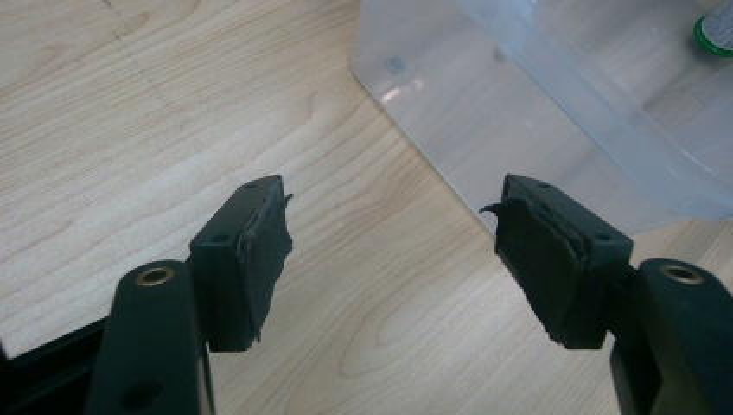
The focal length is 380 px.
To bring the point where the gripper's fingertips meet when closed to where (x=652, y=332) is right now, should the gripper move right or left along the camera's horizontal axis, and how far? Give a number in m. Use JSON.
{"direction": "right", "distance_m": 0.041}

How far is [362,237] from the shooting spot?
19.2cm

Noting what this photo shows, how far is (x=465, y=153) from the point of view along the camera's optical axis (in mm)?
186

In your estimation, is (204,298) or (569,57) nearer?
(204,298)

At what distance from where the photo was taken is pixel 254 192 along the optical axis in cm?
9.5

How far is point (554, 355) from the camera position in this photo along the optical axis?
0.620 feet

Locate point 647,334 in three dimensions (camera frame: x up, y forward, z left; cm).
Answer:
(-2.1, 6.1, -4.6)

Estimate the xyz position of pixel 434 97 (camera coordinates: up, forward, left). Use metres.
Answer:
(0.054, 0.183, -0.033)

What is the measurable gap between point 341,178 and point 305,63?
0.08 m

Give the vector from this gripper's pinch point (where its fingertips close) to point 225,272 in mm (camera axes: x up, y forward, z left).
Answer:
(-17, -34, 32)

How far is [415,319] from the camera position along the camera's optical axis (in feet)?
0.60

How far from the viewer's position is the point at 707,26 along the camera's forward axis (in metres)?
0.28

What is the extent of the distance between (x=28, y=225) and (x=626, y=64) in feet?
1.24

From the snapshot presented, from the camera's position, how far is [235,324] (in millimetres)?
76

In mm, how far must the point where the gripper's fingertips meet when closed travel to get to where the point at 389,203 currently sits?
95

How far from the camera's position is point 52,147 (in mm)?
181

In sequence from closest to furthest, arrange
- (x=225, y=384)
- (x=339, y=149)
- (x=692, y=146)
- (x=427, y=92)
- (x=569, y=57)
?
(x=569, y=57)
(x=225, y=384)
(x=427, y=92)
(x=339, y=149)
(x=692, y=146)

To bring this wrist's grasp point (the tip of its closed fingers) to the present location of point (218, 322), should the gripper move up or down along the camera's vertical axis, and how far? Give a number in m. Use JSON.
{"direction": "down", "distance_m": 0.028}

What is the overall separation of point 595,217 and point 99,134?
0.22 meters

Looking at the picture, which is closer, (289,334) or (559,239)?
(559,239)

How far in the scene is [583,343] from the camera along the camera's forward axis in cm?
7.8

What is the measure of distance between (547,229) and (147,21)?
241 mm

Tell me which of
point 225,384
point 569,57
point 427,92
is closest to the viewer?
point 569,57

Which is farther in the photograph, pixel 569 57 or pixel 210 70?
pixel 210 70

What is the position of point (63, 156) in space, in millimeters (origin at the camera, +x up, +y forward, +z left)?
(25, 181, 147)

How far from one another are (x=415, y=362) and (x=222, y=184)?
129 mm

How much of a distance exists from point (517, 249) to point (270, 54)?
7.40 inches
